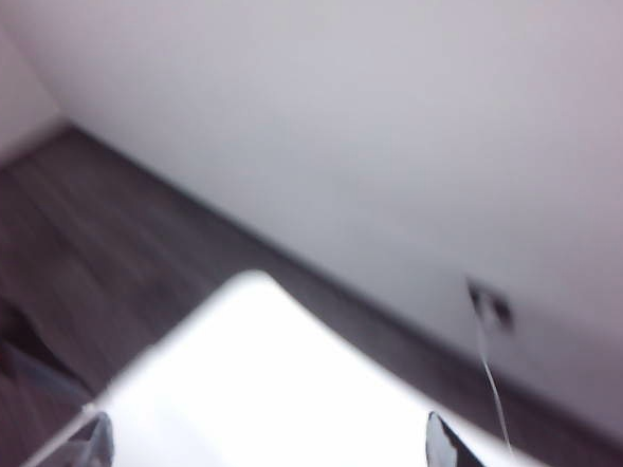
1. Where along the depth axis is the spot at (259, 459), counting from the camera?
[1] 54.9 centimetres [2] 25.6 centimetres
1
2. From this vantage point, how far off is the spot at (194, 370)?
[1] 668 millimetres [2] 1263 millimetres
1
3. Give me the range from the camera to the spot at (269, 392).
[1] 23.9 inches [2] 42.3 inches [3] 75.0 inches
1
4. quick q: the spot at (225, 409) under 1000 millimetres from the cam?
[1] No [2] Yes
2
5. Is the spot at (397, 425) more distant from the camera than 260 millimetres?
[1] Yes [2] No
1
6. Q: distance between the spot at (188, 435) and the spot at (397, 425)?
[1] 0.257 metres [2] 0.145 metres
1
